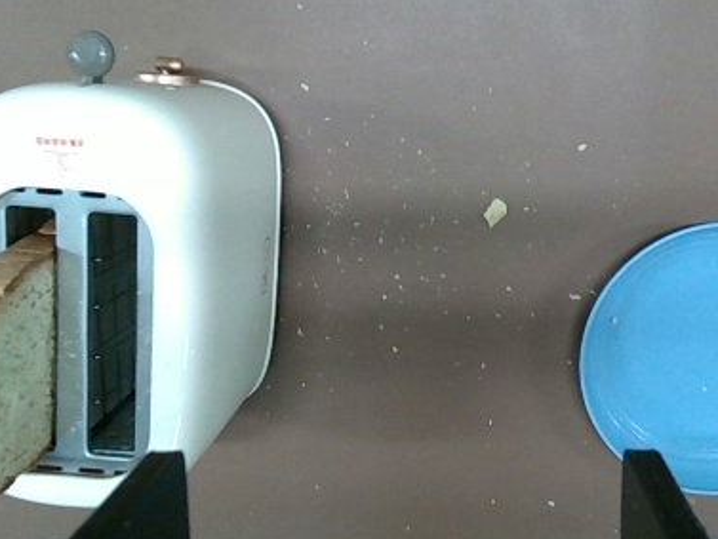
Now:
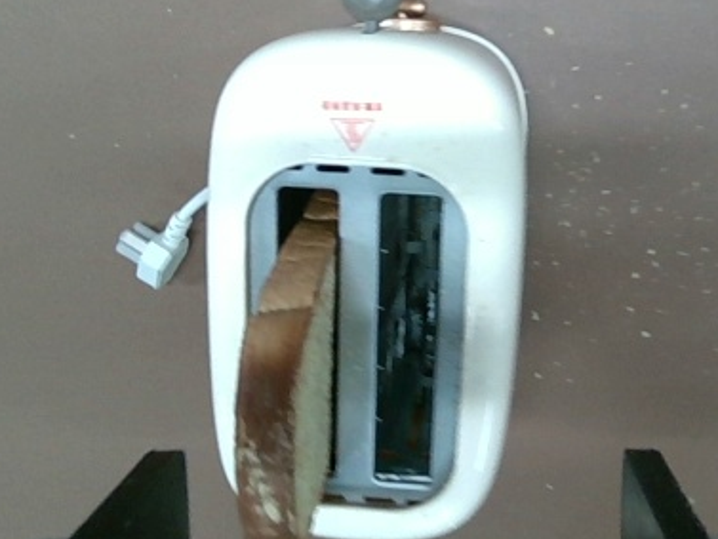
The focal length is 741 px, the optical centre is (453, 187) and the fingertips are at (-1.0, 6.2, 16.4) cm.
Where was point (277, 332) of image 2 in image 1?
out of view
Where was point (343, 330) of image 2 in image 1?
[61, 324]
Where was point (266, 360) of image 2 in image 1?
out of view
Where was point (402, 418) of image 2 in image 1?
[125, 405]
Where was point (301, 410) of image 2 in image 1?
out of view
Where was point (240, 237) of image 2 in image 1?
out of view
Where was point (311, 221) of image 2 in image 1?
[41, 235]
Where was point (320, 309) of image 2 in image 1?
[22, 302]
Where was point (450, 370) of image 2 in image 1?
[145, 360]
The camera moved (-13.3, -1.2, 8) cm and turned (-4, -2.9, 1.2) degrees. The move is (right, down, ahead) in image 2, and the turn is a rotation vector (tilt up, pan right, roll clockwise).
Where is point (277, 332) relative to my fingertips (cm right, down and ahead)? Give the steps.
Same point in image 1: out of view, so can't triangulate
Depth ~ 24.3 cm
Right of the camera = (x - centre x) * depth / focal length = (277 - 453) * 24.3 / 741 = -5.8 cm
Down from the camera = (y - centre y) * depth / focal length = (332 - 187) * 24.3 / 741 = 4.8 cm
Offset = (right, down, depth) - fingertips = (-5.8, 4.8, 24.3) - (-1.0, 6.2, 16.4) = (-4.8, -1.4, 7.9) cm
Is that point where the fingertips would close? no
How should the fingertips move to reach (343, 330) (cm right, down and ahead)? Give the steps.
Same point in image 1: (61, 324)
Lens distortion: small
With the camera's turn undone = (61, 324) rotated by (4, 2.9, -1.2) degrees = (114, 276)
Parallax in x = 114 - 343 = -229 px
Pixels from centre = 114 - 453 = -339 px
Depth = (focal length * move right - pixels from centre * move ahead) / parallax = (741 * (-13.3) - (-339) * 8) / (-229) = (-9855.3 - (-2712)) / (-229) = -7143.3 / (-229) = 31.2 cm
Right of the camera = (x - centre x) * depth / focal length = (343 - 453) * 31.2 / 741 = -4.6 cm
Down from the camera = (y - centre y) * depth / focal length = (330 - 187) * 31.2 / 741 = 6.0 cm
Offset = (right, down, depth) - fingertips = (-4.6, 6.0, 31.2) - (-1.0, 6.2, 16.4) = (-3.6, -0.2, 14.8) cm
Is that point where the fingertips would close? no
